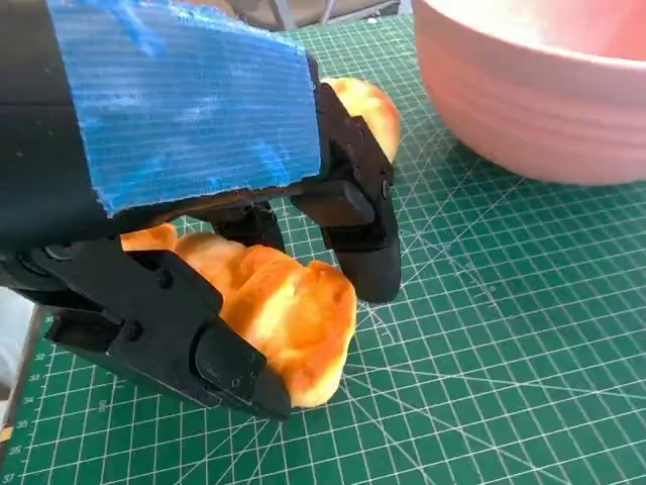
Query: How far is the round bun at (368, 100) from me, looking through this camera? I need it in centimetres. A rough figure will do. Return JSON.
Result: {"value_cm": 22}
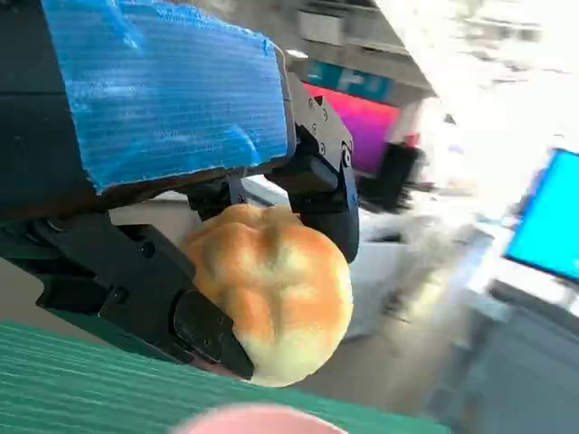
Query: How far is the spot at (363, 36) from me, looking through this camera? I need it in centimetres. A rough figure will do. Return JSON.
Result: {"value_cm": 533}
